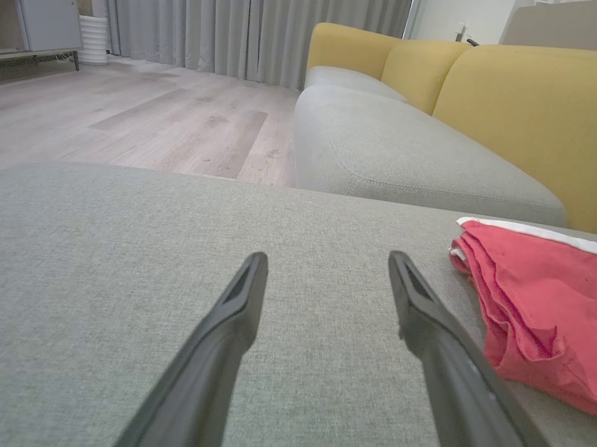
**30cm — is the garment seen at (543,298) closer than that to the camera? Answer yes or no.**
Yes

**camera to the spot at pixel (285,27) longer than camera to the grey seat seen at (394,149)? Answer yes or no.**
Yes

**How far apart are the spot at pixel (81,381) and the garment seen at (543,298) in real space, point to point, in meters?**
Somewhere around 0.261m.

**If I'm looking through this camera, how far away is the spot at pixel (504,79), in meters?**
It's 0.994m away.

